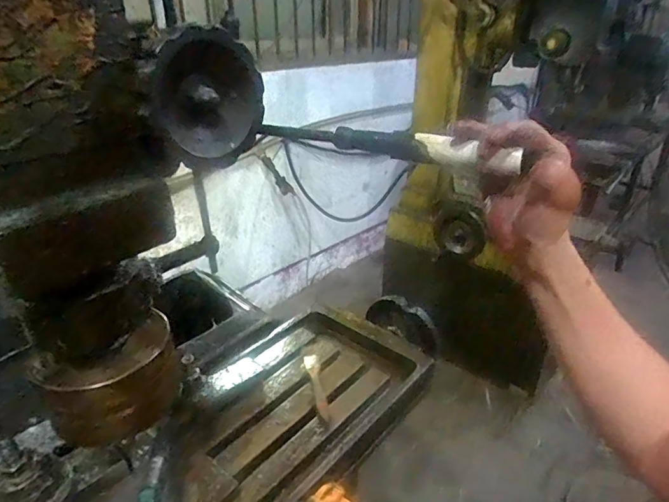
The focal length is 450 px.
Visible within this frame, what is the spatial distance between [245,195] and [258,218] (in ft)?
0.535

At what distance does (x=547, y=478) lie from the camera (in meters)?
1.444

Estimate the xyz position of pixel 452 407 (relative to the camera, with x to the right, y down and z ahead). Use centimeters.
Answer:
(44.1, 58.3, 167.9)

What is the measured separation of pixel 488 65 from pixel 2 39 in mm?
1496

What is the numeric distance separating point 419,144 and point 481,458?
1.471m

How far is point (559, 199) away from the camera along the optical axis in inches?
13.42

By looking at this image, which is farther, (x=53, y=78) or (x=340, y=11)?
(x=340, y=11)

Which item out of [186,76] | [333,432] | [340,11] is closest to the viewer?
[186,76]

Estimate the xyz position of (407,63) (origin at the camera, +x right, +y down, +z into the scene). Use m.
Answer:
(0.376, -0.974, 2.337)

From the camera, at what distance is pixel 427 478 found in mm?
1439

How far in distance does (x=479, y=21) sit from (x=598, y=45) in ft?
1.271

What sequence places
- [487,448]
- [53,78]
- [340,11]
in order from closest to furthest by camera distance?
[53,78] < [487,448] < [340,11]

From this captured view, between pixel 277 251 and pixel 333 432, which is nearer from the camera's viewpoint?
pixel 333 432

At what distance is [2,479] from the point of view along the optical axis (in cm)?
40.6

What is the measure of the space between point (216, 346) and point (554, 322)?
488 mm

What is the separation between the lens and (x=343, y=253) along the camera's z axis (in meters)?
2.672

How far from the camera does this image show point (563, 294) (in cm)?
38.5

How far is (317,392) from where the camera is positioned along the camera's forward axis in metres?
0.621

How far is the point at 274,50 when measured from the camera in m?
1.851

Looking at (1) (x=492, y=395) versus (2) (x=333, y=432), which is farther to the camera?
(1) (x=492, y=395)

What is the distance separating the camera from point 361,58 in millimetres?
2331

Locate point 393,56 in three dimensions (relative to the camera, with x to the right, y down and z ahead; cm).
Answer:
(31.1, -103.6, 239.5)

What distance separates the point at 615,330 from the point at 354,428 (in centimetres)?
33.1
